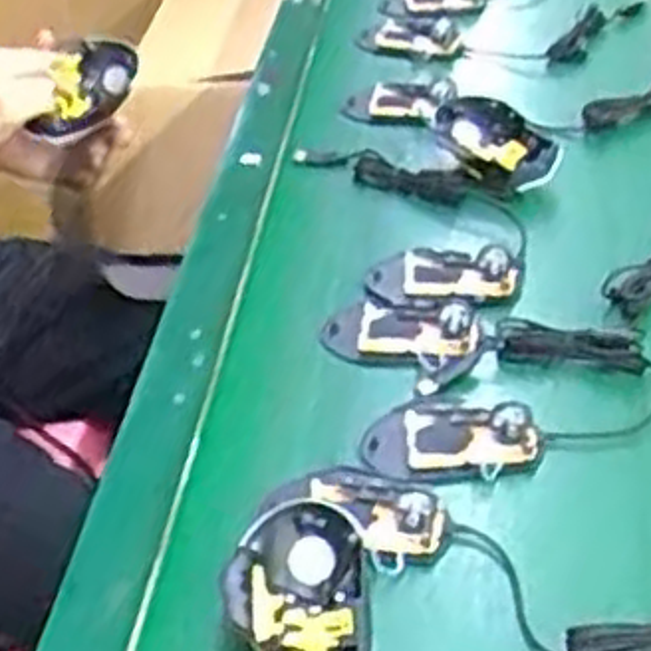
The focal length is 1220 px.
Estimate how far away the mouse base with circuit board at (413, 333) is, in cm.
84.4
